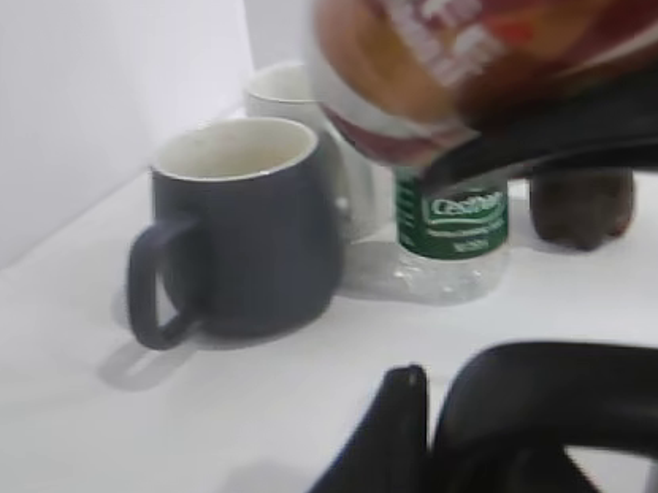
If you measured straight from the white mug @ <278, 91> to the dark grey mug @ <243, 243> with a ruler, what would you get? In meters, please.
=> 0.132 meters
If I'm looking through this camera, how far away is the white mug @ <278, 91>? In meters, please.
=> 0.449 meters
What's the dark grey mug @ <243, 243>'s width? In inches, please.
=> 3.8 inches
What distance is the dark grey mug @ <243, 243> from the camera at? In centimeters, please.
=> 34.8 centimeters
